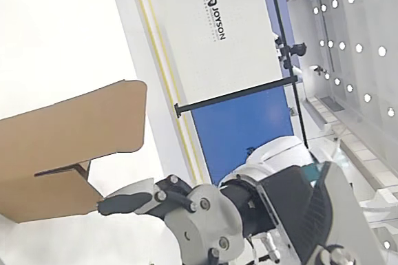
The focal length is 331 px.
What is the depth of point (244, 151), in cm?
322.0
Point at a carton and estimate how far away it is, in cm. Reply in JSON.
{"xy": [50, 154], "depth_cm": 27.3}
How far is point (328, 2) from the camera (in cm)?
636.4
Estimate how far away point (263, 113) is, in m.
3.042
